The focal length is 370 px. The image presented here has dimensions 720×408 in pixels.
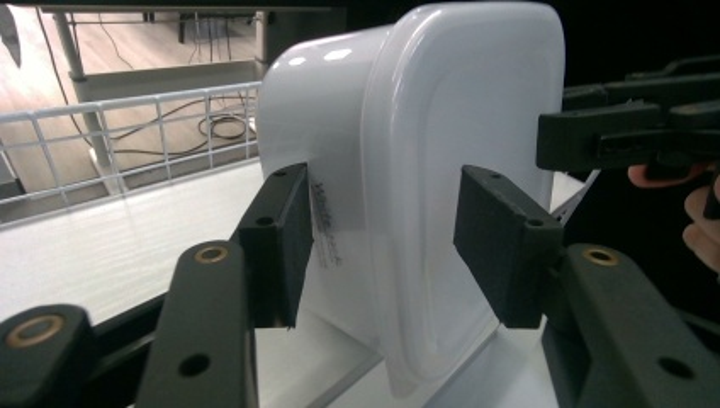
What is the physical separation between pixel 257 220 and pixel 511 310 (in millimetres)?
63

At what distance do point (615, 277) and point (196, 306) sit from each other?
7.6 cm

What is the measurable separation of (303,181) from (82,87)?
157.5 cm

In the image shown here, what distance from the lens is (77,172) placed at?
1460 mm

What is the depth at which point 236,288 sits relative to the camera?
0.066 m

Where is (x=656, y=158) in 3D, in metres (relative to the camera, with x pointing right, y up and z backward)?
(0.140, 0.021, -0.172)

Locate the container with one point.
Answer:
(425, 126)

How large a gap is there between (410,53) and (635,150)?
0.139 m

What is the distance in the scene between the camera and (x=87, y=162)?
1.519 m

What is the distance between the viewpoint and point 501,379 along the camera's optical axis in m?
0.370

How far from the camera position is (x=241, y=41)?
2676 millimetres

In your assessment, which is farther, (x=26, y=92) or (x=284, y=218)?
(x=26, y=92)

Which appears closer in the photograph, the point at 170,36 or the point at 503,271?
the point at 503,271

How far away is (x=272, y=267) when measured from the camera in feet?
0.271

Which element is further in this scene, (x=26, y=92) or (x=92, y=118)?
(x=26, y=92)

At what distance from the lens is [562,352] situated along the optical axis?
0.075m

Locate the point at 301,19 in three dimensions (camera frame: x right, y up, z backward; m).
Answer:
(-0.249, 0.783, -1.557)

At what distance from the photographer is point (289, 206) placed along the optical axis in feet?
0.297
